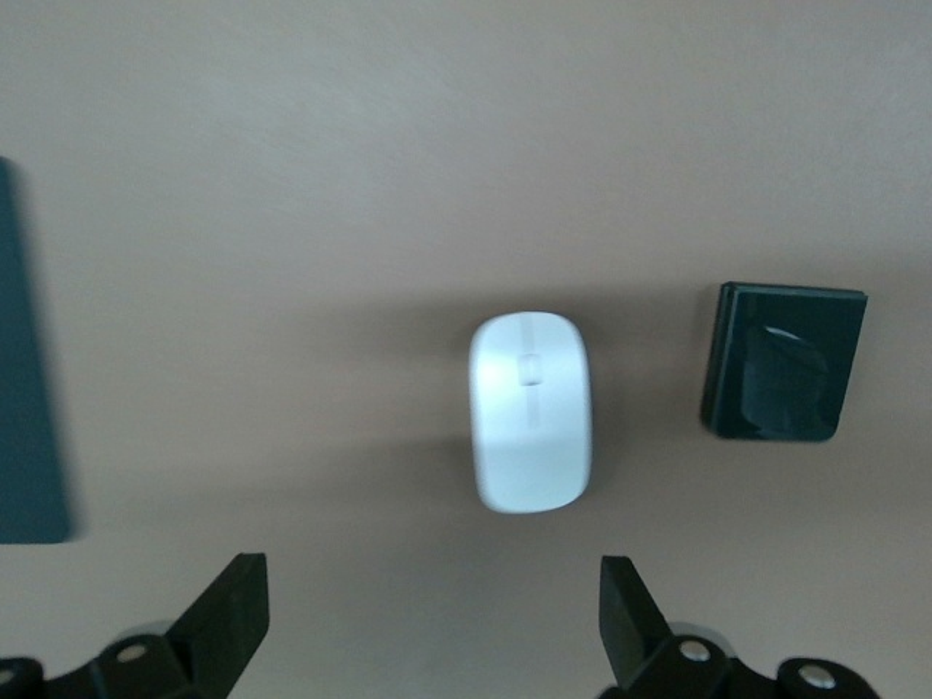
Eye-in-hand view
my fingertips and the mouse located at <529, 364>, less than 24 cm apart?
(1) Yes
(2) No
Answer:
(1) Yes
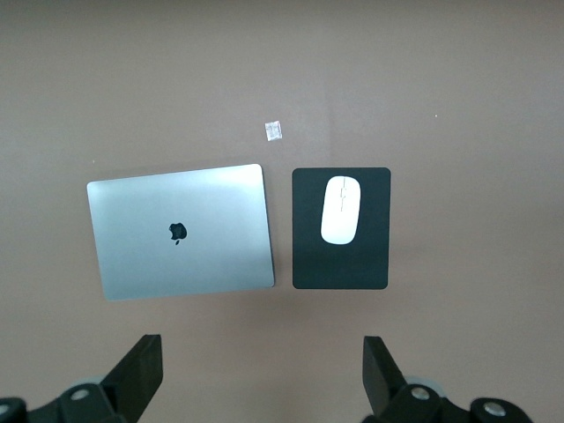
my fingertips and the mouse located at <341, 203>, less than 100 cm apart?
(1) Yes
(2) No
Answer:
(1) Yes
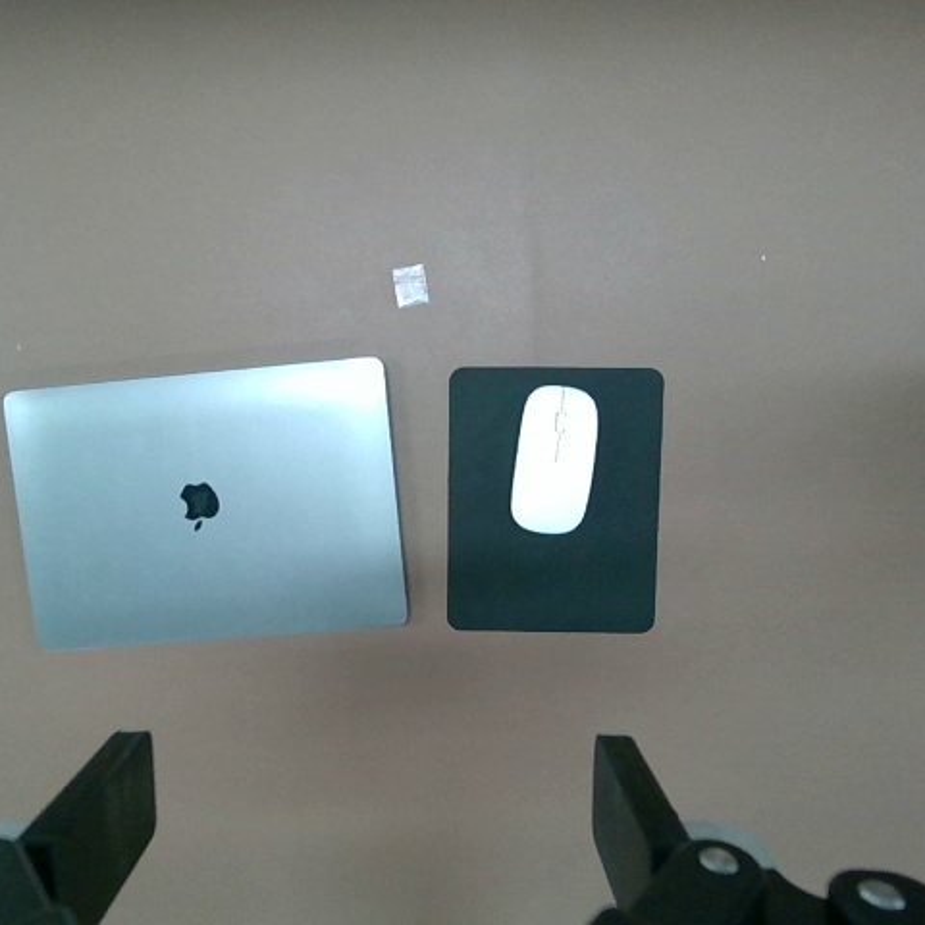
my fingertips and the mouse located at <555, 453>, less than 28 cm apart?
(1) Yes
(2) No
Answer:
(2) No
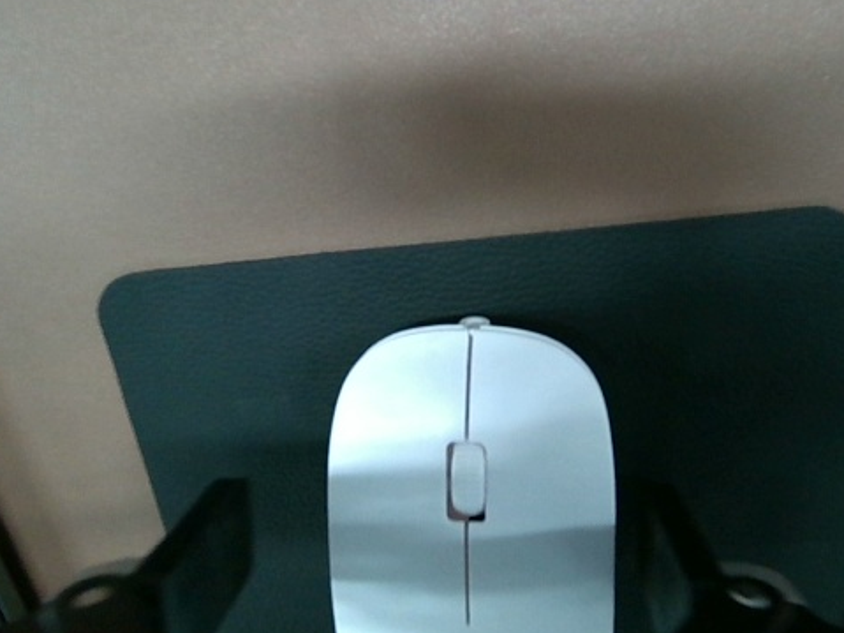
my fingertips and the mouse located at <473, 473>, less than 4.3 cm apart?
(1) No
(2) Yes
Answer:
(2) Yes
